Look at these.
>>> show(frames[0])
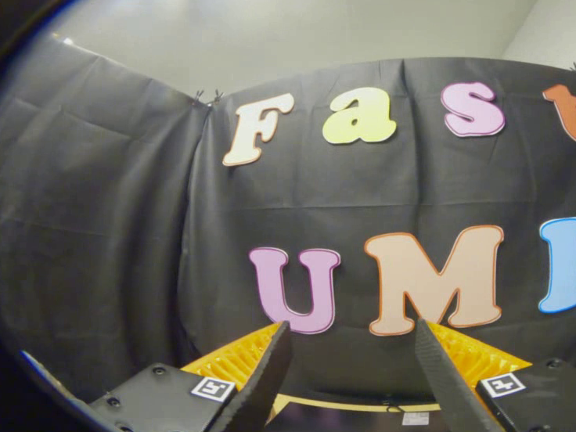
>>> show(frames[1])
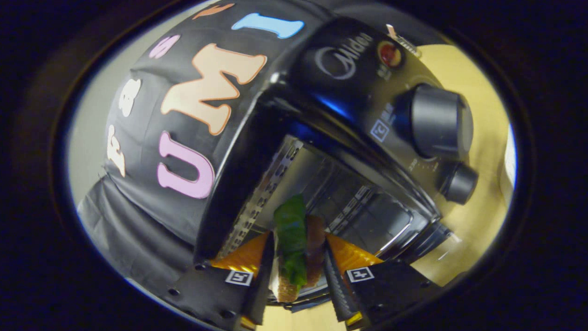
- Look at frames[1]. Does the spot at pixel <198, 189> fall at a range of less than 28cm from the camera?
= Nope.
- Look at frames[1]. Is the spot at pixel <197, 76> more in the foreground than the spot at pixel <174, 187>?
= Yep.
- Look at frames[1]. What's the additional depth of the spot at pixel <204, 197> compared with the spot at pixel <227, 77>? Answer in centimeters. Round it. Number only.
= 15
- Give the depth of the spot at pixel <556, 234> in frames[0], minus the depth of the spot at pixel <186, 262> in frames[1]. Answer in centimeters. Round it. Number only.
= -7
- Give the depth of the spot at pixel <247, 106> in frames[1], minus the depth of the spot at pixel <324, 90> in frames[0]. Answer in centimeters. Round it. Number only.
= -34
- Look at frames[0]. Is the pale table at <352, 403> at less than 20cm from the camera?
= Nope.
